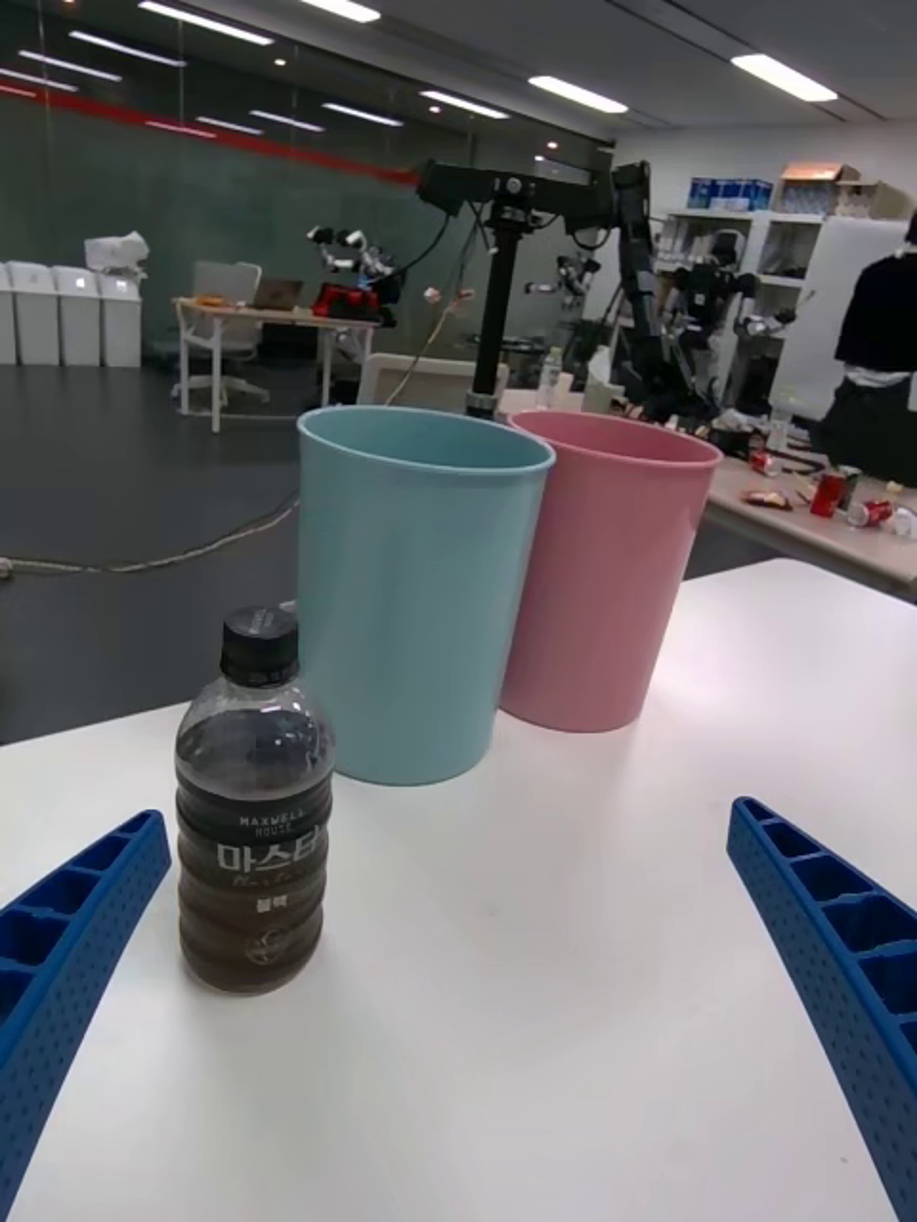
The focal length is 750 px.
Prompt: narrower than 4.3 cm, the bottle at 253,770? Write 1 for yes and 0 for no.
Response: 0

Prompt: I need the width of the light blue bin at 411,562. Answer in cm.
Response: Around 14.1 cm, I'd say.

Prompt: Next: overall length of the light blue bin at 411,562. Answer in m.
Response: 0.265 m end to end.

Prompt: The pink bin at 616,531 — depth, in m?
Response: Depth: 0.518 m.

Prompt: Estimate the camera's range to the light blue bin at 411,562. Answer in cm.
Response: Estimated at 43.1 cm.

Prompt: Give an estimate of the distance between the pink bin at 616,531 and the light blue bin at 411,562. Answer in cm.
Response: Around 16.4 cm, point to point.

